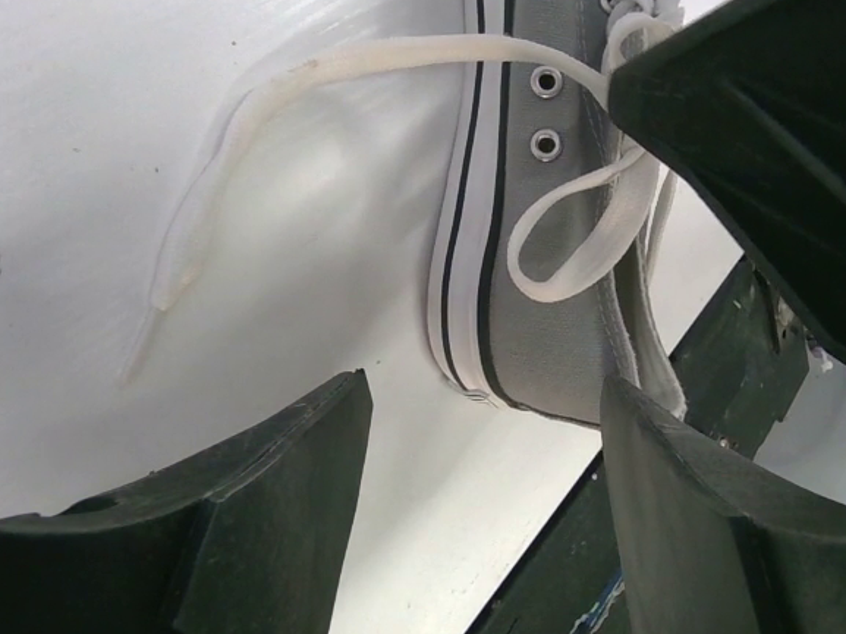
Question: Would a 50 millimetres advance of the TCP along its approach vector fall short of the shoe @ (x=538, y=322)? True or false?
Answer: False

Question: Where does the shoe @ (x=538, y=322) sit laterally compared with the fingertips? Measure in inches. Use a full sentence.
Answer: Centering the tool tip on the shoe @ (x=538, y=322) calls for a sideways translation of 0.5 inches to the right.

